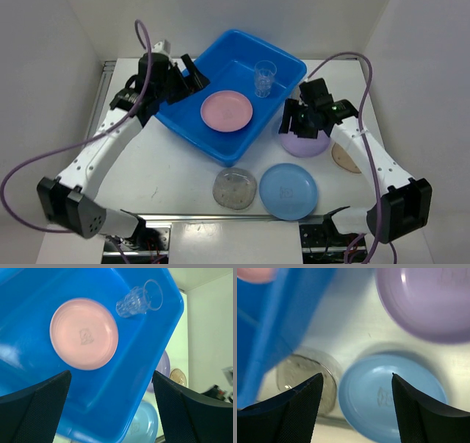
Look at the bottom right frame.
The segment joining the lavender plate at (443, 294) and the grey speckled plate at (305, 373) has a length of 30.0 cm.
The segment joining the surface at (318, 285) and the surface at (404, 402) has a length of 21.0 cm.
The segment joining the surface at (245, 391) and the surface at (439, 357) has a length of 28.4 cm.
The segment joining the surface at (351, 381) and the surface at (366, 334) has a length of 9.8 cm.
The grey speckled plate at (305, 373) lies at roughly 38.0 cm from the camera.
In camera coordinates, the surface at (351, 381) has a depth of 33.3 cm.
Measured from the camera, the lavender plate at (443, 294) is 22.8 cm away.
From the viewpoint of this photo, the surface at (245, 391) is 23.0 cm away.
